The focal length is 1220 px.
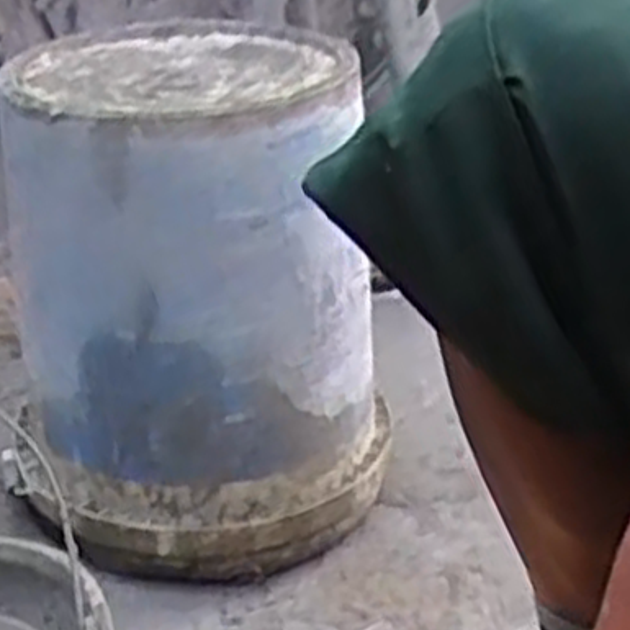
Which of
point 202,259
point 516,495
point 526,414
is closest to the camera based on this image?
point 526,414

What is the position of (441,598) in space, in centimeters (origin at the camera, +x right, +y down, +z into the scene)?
(9.4, 21.0, 89.5)

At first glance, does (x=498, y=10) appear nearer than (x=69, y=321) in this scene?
Yes

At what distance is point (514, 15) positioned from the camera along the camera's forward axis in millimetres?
456

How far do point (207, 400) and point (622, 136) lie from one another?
1.508ft

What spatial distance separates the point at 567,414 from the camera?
0.503 metres

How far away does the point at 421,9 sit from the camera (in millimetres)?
1249

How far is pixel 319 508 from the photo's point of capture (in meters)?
0.903

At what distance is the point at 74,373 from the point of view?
86.3 cm

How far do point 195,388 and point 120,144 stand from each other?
17.8cm

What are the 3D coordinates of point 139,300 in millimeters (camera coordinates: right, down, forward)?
(-117, -9, 815)

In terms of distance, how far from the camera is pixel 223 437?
2.827 ft

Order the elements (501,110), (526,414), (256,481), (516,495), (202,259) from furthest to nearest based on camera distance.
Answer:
(256,481), (202,259), (516,495), (526,414), (501,110)

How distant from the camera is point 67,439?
0.890m

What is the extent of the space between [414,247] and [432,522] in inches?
20.96

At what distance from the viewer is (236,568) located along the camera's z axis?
0.905 m

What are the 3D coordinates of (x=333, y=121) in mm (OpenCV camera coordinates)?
(11, -126, 821)

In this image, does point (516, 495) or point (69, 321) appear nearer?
point (516, 495)

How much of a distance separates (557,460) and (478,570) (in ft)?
1.382

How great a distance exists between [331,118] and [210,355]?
0.580 ft

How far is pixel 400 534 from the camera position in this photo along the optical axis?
0.961m

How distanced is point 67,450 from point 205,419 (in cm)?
11.8

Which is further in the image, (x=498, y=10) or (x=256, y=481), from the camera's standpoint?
(x=256, y=481)
